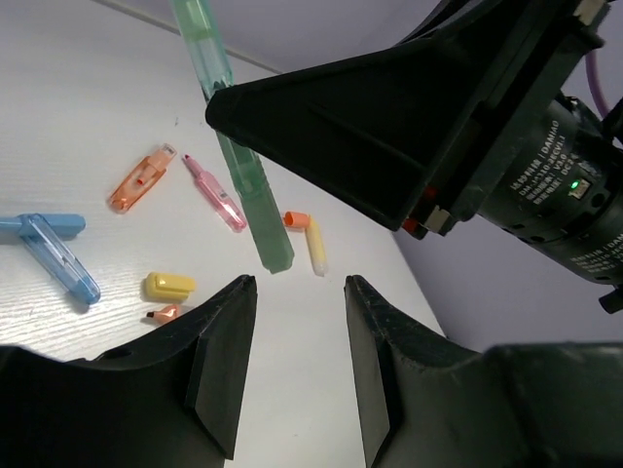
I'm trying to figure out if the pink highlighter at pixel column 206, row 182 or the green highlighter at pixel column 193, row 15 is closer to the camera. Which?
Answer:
the green highlighter
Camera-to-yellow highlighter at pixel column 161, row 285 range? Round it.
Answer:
35 cm
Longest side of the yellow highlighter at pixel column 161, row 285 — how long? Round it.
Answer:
4 cm
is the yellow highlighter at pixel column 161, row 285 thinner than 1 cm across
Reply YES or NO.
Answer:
NO
